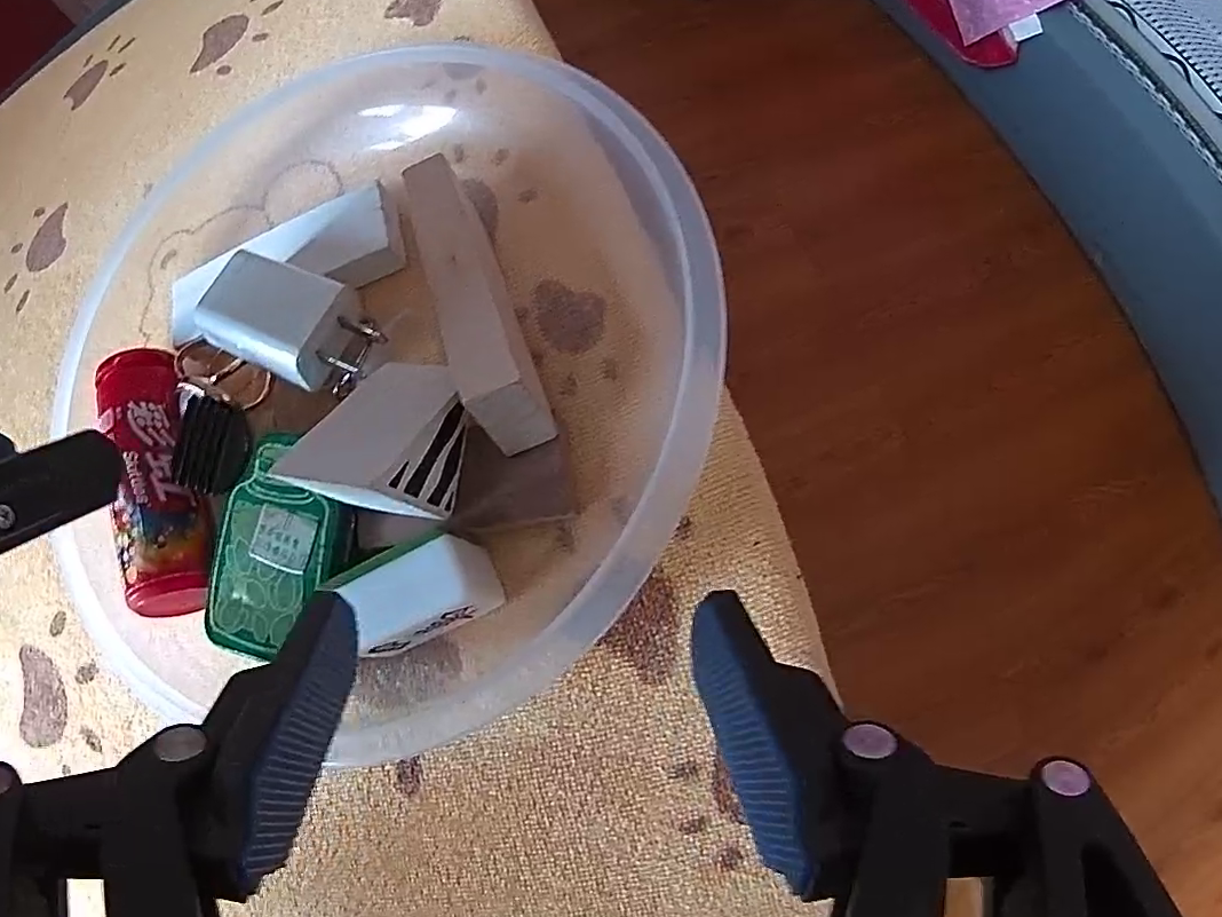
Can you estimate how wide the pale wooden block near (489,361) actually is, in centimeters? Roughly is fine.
2 cm

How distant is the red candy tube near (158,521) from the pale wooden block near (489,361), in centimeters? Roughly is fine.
12 cm

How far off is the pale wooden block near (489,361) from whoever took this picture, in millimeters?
160 mm

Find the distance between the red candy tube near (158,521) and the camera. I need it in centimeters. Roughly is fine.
19 cm

